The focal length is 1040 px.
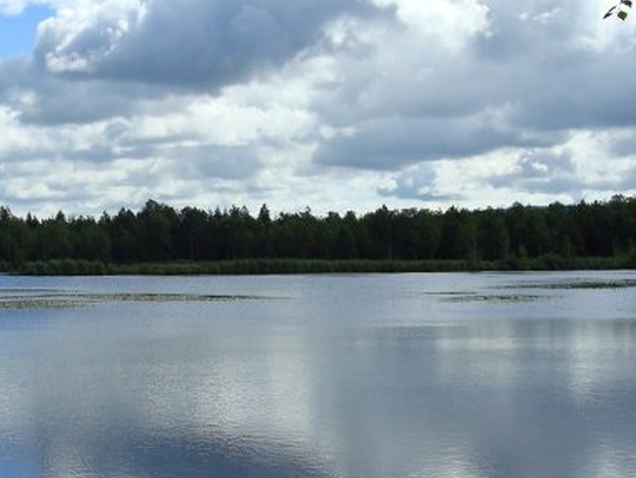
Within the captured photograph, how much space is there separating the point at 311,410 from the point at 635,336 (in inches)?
629

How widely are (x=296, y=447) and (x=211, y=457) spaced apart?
130 centimetres

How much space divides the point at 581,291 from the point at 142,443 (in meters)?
48.7

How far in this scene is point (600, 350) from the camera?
26.7m

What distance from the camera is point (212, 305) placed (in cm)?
4895

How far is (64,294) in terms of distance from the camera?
60.0 metres

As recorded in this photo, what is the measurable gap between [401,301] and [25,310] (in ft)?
60.1

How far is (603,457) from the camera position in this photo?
44.1 ft

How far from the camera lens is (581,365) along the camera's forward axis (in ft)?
77.0

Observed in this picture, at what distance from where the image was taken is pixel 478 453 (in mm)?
13551

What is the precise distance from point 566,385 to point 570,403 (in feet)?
7.59

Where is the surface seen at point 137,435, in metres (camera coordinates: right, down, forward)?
(-2.54, 2.78, 14.43)

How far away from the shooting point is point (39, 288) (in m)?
71.4

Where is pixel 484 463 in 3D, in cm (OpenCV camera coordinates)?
(202, 275, 1293)

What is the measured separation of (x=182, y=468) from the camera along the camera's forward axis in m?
12.2

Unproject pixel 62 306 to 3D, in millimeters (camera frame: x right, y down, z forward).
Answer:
(-11823, 3124, 47167)

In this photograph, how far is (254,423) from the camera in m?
15.4
